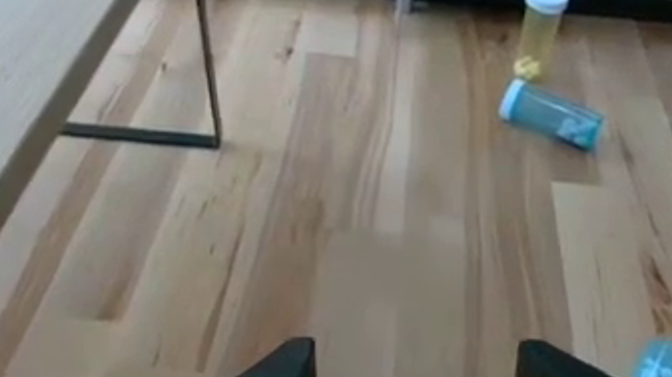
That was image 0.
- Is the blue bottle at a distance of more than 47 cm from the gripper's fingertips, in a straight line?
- No
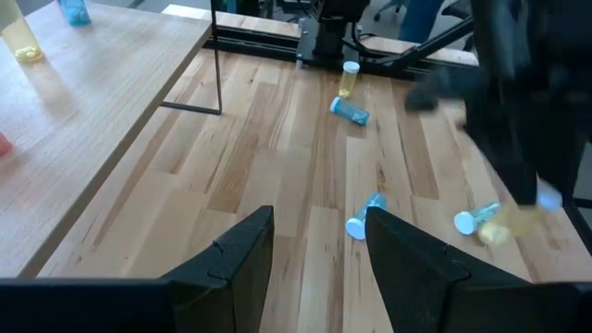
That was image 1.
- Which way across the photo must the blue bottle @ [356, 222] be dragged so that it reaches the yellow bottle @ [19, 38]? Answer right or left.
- Left
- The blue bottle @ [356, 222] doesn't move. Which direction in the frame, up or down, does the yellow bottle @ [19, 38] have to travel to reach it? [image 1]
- Down
